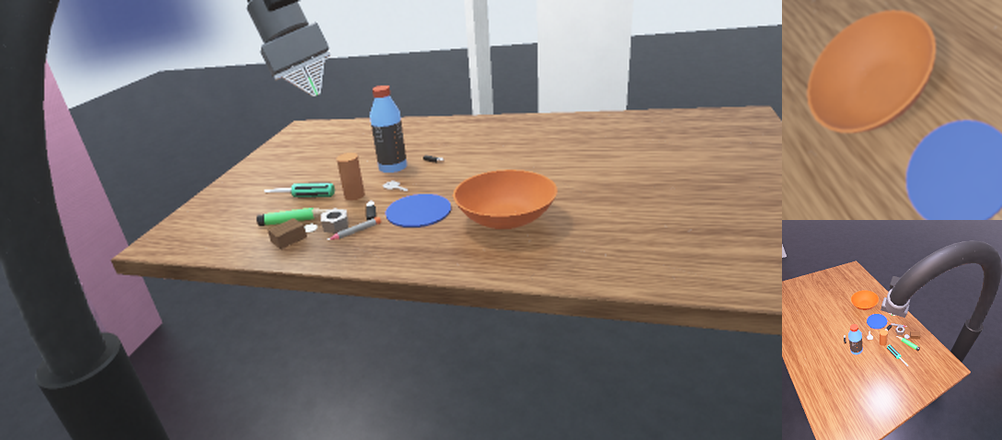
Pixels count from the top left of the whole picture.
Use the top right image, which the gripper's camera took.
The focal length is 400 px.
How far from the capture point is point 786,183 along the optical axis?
43.1 centimetres

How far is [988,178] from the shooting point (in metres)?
0.326

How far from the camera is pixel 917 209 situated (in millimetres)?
342

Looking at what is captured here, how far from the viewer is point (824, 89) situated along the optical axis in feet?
1.420
